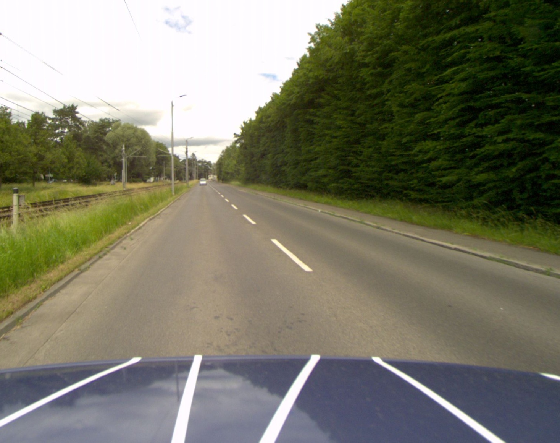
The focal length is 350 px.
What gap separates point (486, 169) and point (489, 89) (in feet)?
7.89

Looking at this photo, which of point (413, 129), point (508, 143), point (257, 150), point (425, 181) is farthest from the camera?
point (257, 150)

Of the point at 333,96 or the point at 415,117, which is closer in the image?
the point at 415,117

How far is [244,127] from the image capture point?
5696 centimetres

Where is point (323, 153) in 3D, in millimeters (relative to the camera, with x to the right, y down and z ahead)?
(2827, -4870, 25676)

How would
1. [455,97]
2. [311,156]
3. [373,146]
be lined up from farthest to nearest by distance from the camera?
[311,156] → [373,146] → [455,97]

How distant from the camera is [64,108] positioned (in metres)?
64.8

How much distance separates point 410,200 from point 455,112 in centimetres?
425

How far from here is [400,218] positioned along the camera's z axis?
47.2 ft

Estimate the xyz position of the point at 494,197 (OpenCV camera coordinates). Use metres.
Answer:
(6.13, -0.82, 12.14)

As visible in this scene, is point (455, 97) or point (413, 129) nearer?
point (455, 97)

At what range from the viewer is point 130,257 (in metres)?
7.30

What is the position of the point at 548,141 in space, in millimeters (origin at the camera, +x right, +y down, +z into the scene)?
(6670, -2148, 10659)

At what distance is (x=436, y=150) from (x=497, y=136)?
2184 millimetres

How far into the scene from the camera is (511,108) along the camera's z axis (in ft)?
38.3

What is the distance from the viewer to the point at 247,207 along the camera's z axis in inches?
762

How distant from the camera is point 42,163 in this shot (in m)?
38.0

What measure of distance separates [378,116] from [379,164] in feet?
9.47

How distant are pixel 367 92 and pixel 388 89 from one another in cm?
194

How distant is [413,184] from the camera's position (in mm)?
17076

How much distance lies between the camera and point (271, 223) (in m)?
12.8

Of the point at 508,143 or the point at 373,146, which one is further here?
the point at 373,146

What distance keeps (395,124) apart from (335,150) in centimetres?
710
